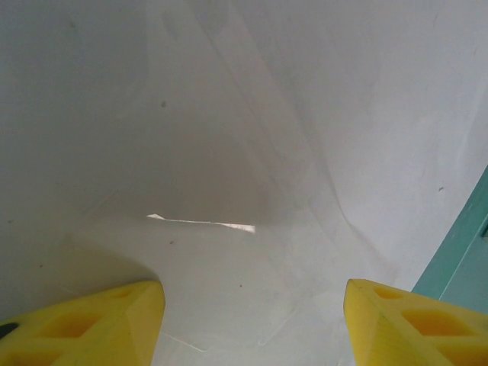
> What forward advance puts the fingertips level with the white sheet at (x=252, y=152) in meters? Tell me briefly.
Roughly 0.015 m ahead of the tips.
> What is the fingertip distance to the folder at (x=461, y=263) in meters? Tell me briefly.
Something like 0.174 m.
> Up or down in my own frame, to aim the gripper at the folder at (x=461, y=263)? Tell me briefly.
Go down.
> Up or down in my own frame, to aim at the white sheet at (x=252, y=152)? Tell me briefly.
Head up to aim at the white sheet at (x=252, y=152).
